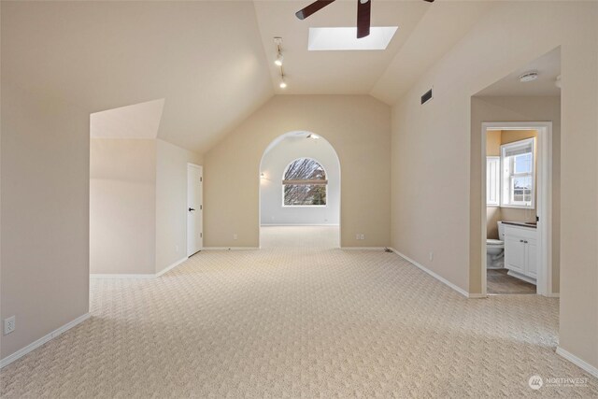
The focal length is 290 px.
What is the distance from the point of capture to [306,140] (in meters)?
12.0

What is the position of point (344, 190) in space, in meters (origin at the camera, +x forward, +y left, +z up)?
(6.57, -1.02, 0.21)

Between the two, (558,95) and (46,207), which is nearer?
(46,207)

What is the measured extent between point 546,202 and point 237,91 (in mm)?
4723

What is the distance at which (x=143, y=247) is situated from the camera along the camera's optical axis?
4.46 meters

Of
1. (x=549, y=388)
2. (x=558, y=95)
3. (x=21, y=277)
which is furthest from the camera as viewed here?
(x=558, y=95)

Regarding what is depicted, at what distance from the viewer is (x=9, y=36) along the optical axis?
6.60 feet

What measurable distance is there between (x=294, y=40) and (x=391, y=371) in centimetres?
411

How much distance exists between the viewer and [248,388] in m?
1.91

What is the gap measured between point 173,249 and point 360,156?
4.30 m

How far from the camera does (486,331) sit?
8.86 ft

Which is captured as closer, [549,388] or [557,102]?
[549,388]

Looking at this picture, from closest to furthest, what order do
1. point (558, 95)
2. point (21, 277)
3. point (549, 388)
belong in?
point (549, 388) → point (21, 277) → point (558, 95)

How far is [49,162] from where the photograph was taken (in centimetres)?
254

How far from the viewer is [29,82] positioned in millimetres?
2295

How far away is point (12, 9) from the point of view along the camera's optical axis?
1.94m

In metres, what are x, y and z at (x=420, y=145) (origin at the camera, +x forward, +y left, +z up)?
(5.02, -2.07, 0.93)

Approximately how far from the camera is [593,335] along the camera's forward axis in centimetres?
203

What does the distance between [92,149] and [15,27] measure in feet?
8.75

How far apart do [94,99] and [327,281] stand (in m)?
3.55

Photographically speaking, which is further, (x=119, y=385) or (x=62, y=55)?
(x=62, y=55)

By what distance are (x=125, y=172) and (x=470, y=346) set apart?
475 cm

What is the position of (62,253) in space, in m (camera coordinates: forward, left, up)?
(2.70, 2.18, -0.50)
